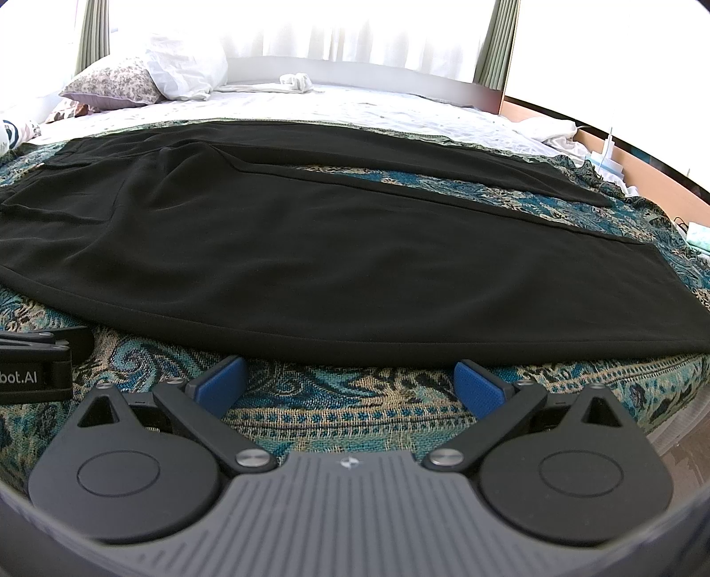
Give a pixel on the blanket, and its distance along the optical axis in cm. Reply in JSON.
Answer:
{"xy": [355, 408], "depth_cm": 12.9}

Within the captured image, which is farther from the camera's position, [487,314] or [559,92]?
[559,92]

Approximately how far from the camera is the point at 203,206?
0.247m

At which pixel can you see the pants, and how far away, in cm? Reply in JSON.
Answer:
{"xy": [333, 257], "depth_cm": 21.1}

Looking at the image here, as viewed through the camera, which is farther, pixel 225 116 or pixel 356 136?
pixel 225 116

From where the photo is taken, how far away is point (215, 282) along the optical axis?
0.175 metres

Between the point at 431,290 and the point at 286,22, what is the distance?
171.3 centimetres

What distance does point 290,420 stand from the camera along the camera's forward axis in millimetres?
123

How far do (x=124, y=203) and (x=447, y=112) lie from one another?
3.825 feet

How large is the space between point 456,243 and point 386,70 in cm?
162.0

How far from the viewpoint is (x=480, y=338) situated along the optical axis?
6.48 inches

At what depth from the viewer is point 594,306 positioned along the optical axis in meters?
0.205

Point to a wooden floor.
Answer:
(682, 460)

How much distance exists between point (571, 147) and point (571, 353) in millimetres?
1068

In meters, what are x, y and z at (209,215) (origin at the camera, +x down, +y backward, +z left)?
(-0.051, -0.236, 0.110)

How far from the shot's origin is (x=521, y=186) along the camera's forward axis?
419 mm

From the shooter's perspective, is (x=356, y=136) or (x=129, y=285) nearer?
(x=129, y=285)

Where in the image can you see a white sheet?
[355,107]

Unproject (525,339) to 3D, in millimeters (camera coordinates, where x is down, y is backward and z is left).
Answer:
(33, -168, -99)

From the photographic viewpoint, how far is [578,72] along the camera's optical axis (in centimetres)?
87.0

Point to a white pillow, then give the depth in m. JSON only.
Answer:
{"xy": [187, 67], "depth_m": 0.837}

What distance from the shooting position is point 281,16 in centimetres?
122.7
